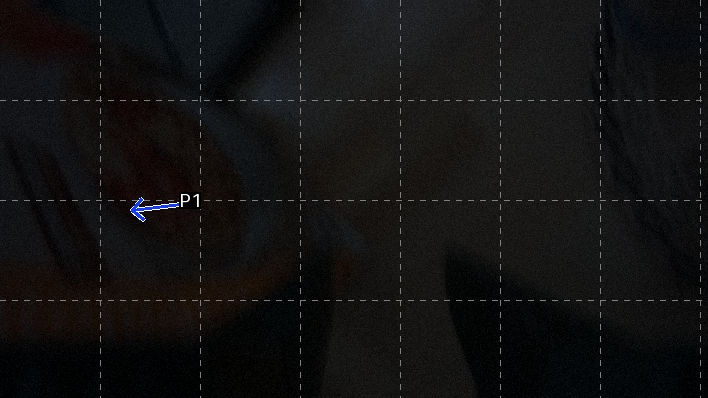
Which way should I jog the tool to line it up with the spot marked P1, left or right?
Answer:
left
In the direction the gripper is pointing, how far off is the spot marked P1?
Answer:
4.4 cm
